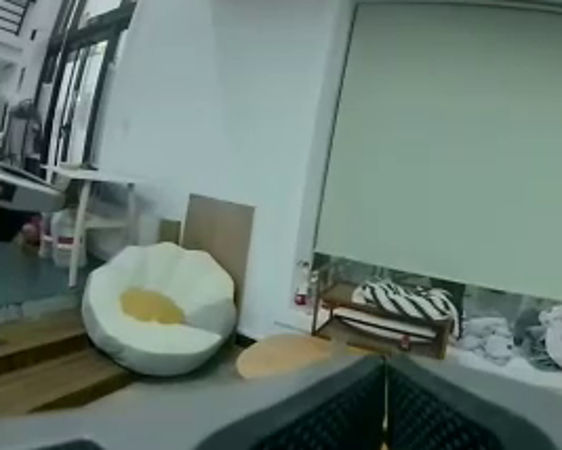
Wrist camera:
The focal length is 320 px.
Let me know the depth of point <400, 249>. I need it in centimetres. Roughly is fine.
184 centimetres
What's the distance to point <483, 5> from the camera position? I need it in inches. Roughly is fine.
57 inches
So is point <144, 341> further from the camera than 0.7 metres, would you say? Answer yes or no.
yes
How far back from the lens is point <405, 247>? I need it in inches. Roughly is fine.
72 inches
